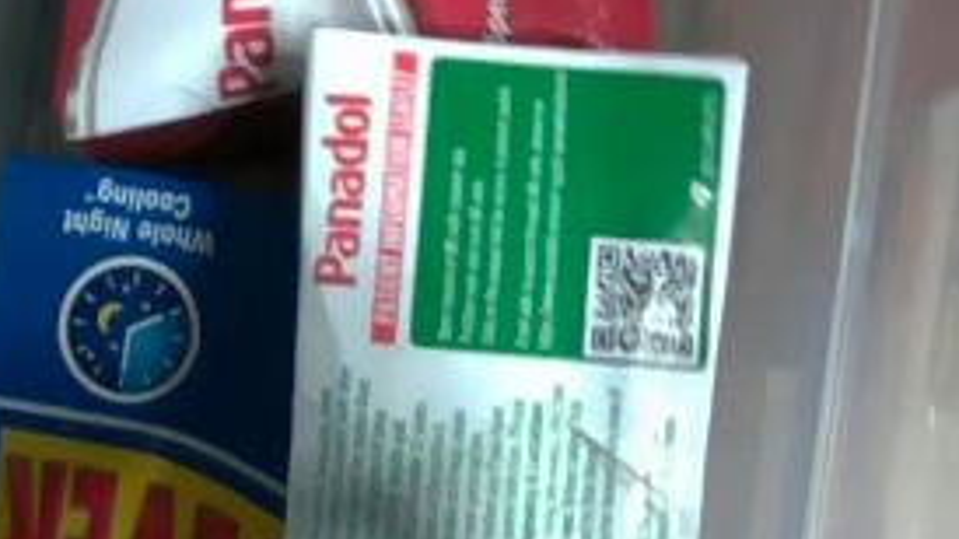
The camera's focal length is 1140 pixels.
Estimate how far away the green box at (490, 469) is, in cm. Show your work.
Real size ≈ 4.5 cm
Edges: (292, 455), (700, 484)
Apparent size = √((700 − 292)² + (484 − 455)²) = 409 px
Depth = focal length × real size / apparent size = 1140 × 4.5 / 409 = 12.5 cm
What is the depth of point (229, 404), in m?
0.16
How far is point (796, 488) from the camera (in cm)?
18.4
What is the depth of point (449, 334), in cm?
12.5
